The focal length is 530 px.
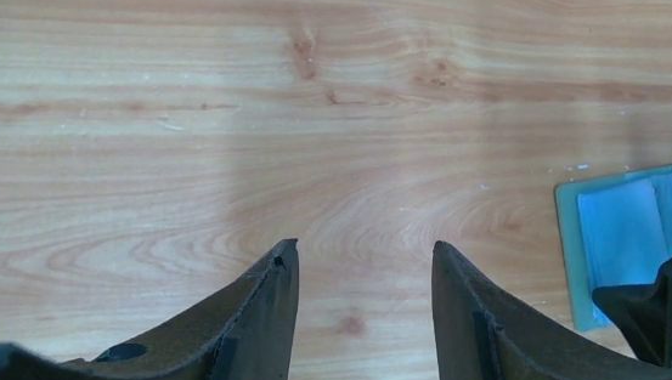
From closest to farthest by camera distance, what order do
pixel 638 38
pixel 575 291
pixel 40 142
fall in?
pixel 40 142
pixel 575 291
pixel 638 38

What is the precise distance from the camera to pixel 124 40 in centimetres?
30.5

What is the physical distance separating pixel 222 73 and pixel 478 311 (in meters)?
0.258

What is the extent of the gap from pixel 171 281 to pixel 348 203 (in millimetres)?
112

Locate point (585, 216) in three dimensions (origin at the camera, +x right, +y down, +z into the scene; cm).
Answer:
(17.2, 1.9, 35.2)

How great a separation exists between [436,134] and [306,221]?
10.3cm

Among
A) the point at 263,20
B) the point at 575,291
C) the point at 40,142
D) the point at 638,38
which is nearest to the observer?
the point at 40,142

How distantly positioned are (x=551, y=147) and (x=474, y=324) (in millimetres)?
303

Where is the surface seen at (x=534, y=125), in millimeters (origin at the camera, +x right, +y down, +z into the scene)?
(138, -45, 357)

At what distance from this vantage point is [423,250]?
13.22 inches

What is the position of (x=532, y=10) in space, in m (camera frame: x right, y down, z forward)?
(0.139, -0.127, 0.361)

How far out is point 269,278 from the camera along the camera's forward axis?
111mm

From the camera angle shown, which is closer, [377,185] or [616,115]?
[377,185]

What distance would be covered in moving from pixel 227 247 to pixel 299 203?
49 millimetres

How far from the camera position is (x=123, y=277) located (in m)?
0.299

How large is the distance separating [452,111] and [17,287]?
274 mm

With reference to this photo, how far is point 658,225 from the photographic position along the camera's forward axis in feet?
1.187

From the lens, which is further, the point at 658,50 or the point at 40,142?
the point at 658,50

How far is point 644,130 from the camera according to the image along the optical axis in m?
0.376

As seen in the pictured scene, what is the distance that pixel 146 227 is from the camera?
30.3cm

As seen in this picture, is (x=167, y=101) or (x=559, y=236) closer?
(x=167, y=101)

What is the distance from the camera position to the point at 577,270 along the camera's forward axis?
0.354 metres

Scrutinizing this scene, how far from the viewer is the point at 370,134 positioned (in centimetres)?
33.2
